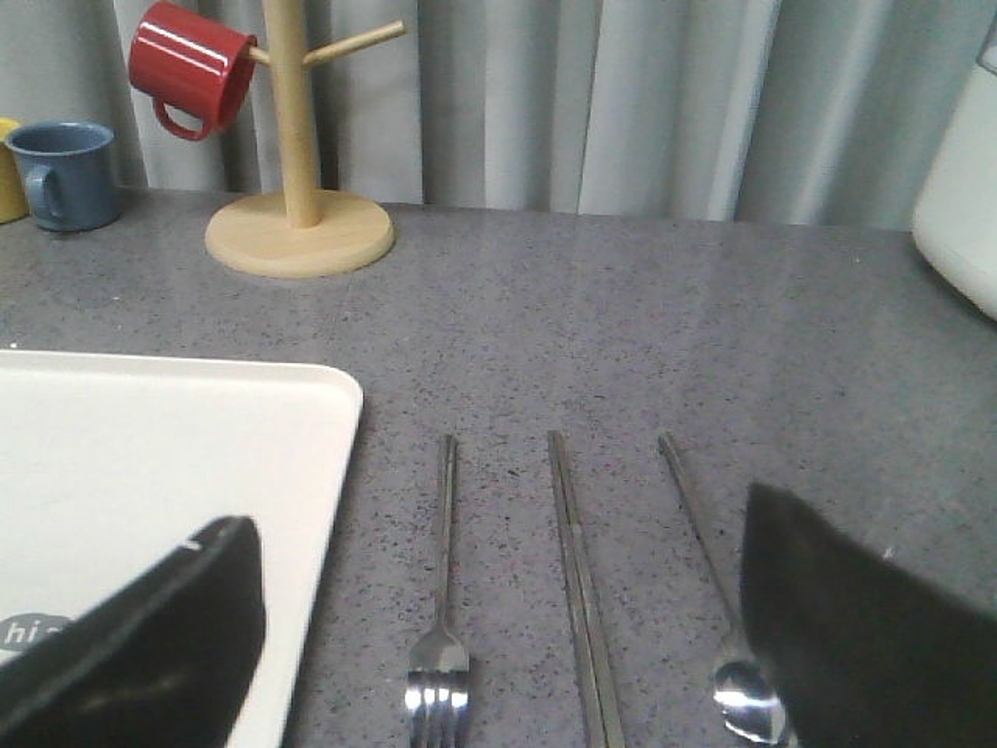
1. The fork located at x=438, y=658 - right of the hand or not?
Nope
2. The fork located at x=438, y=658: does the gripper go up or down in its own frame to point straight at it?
down
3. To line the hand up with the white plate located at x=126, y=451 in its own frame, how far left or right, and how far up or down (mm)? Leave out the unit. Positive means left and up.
(+198, -119)
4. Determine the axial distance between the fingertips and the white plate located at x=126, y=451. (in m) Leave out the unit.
0.265
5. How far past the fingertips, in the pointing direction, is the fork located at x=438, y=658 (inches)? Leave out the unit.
5.8
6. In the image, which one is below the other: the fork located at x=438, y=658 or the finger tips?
The fork located at x=438, y=658
